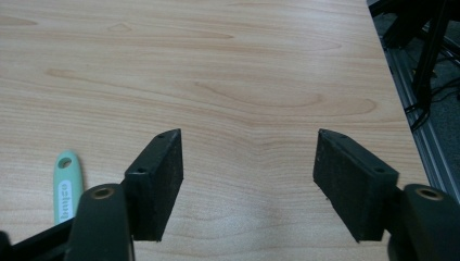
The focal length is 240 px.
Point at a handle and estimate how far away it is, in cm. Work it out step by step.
Pixel: (67, 188)
Edges: (53, 187), (82, 187)
Size in the image = 82 − 53 = 29 px
Physical size ≈ 1.6 cm
Distance = focal length × physical size / size in the image = 240 × 1.6 / 29 = 13.2 cm
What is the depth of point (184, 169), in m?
0.152
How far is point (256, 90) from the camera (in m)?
0.185
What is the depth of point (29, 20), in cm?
21.1
